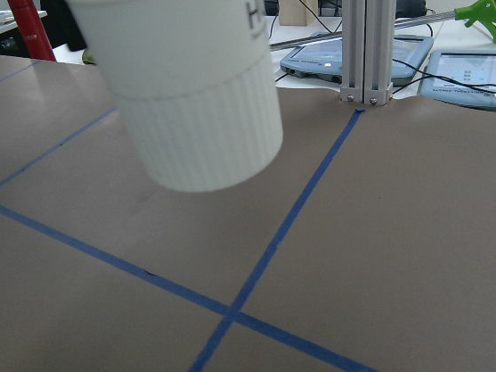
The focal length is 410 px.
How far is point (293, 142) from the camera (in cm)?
54.5
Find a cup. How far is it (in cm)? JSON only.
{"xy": [174, 28], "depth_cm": 16.2}
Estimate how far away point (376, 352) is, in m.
0.30
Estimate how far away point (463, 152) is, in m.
0.47
